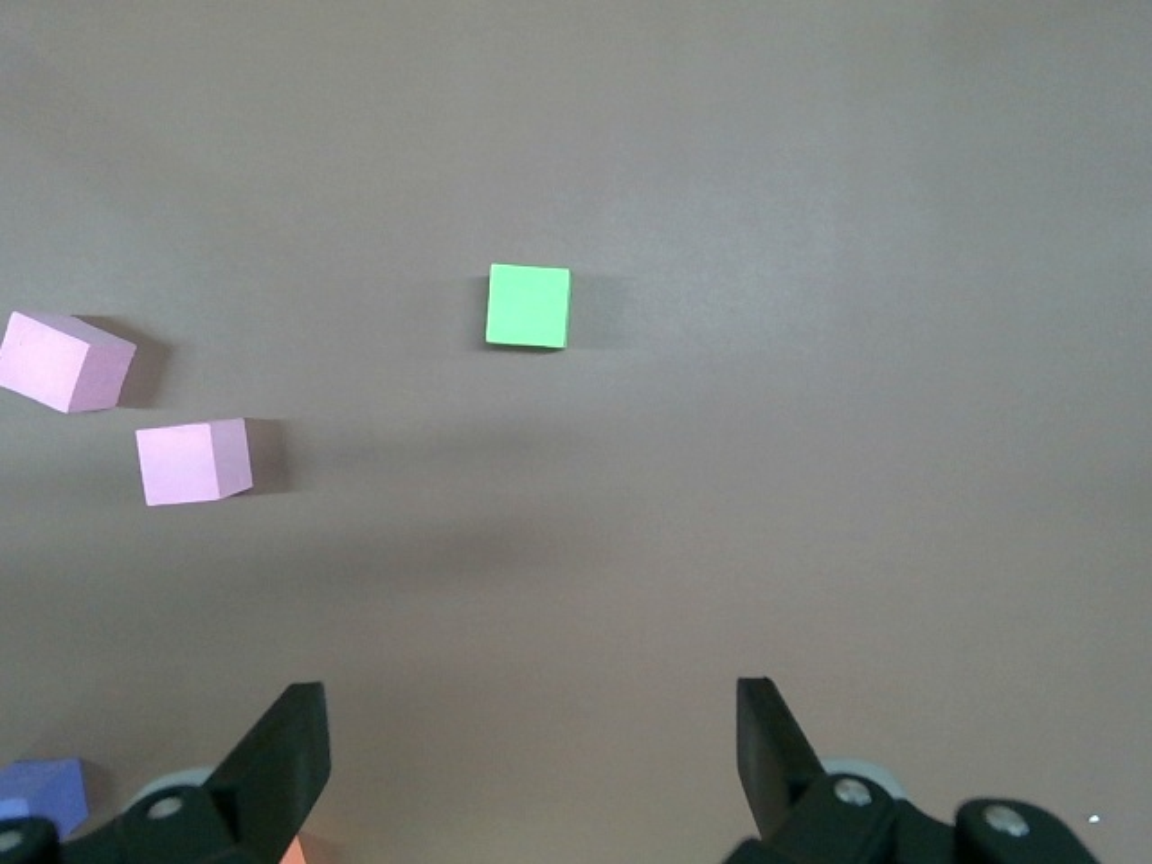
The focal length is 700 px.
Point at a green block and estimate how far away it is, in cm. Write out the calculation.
Position in the image: (526, 306)
Edges: (487, 304), (570, 309)
Size in the image = sqrt((570 - 487)**2 + (309 - 304)**2) = 83 px
Physical size ~ 6.4 cm
Depth = focal length * physical size / size in the image = 700 * 6.4 / 83 = 54.0 cm
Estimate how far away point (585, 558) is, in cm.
62.5
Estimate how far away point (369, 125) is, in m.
0.579
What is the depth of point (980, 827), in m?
0.095
